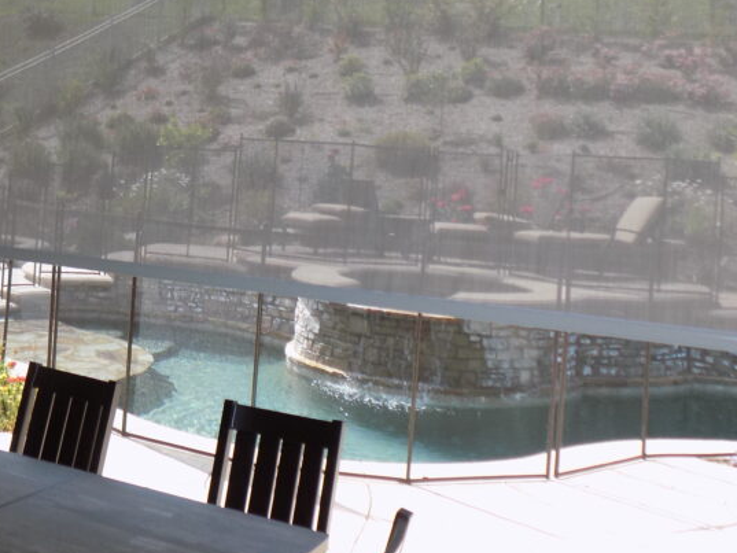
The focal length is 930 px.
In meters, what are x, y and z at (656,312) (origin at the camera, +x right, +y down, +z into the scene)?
(0.81, 0.09, 2.82)

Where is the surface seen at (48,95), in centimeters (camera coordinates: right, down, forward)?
(-131, -74, 367)

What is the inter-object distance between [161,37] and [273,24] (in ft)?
1.59

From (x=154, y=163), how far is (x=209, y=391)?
783cm

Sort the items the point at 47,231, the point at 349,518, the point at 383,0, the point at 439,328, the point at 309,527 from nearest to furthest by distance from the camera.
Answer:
the point at 309,527
the point at 383,0
the point at 47,231
the point at 349,518
the point at 439,328

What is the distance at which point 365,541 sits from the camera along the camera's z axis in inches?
167

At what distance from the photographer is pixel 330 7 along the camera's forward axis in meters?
3.16

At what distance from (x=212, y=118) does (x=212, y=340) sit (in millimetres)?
8295

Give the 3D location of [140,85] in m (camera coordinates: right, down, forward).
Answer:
(-0.88, -0.73, 3.48)

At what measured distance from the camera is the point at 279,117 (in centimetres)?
327

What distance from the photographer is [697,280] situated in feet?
9.12

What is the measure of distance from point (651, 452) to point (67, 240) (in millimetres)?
4963

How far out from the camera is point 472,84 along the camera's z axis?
9.73 ft

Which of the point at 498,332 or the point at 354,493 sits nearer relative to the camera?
the point at 354,493

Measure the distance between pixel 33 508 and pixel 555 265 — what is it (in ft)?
5.36

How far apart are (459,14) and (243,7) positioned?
2.67 ft

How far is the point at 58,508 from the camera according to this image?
2.23 metres

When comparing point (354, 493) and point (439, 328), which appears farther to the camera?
point (439, 328)

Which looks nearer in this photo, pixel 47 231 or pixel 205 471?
pixel 47 231

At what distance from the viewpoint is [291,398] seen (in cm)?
1046

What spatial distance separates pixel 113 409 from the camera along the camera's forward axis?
2.77 metres

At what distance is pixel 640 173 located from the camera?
9.19ft

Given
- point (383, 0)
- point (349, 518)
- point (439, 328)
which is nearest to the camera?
point (383, 0)
